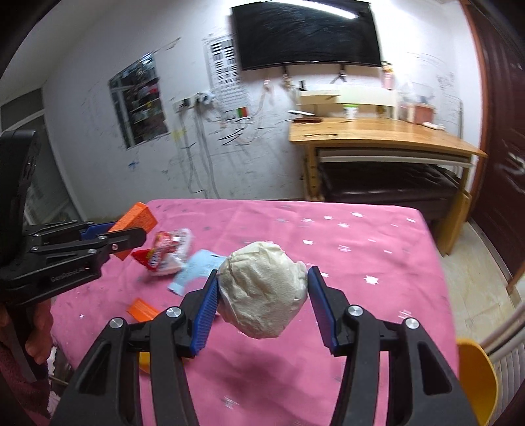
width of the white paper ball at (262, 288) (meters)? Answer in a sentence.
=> Edge to edge, the white paper ball at (262, 288) spans 0.051 meters.
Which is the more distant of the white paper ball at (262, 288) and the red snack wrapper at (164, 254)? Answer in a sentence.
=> Between the white paper ball at (262, 288) and the red snack wrapper at (164, 254), the more distant from the lens is the red snack wrapper.
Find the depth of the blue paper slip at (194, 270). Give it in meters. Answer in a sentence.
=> Seen from the camera, the blue paper slip at (194, 270) lies at a depth of 0.232 meters.
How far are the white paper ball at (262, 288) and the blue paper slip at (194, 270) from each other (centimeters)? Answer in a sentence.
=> Going straight from the white paper ball at (262, 288) to the blue paper slip at (194, 270) covers 15.6 centimeters.
